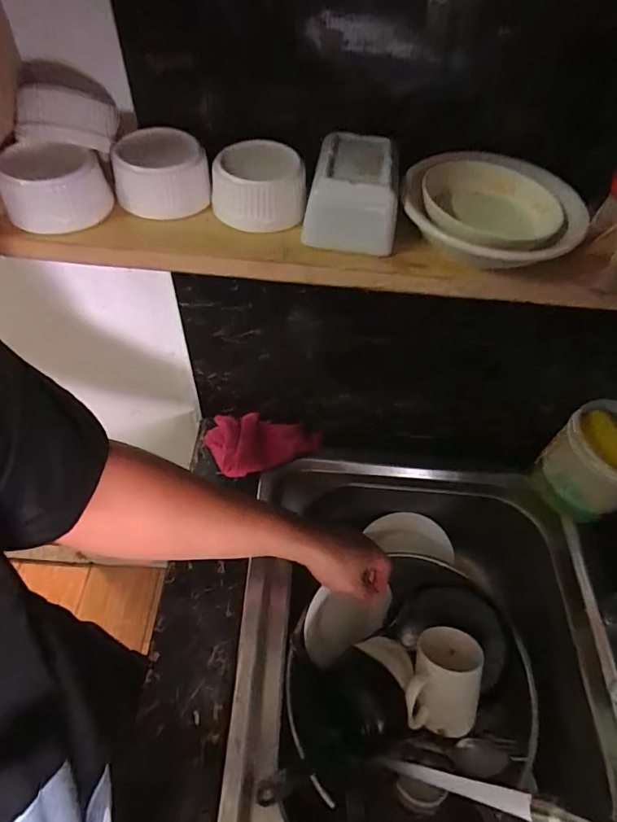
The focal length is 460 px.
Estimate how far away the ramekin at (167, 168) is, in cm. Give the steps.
Edge pixels: (112, 173), (209, 173)
True span ≈ 7.0 cm
Span in pixels = 209 - 112 = 97 px
Depth = focal length × true span / span in pixels = 460 × 7.0 / 97 = 33.2 cm
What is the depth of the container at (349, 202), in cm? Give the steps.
Edge pixels: (349, 133), (349, 253)
True span ≈ 8.4 cm
Span in pixels = 253 - 133 = 120 px
Depth = focal length × true span / span in pixels = 460 × 8.4 / 120 = 32.2 cm
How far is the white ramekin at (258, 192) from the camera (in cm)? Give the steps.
Edge pixels: (211, 186), (306, 186)
True span ≈ 6.7 cm
Span in pixels = 306 - 211 = 95 px
Depth = focal length × true span / span in pixels = 460 × 6.7 / 95 = 32.4 cm
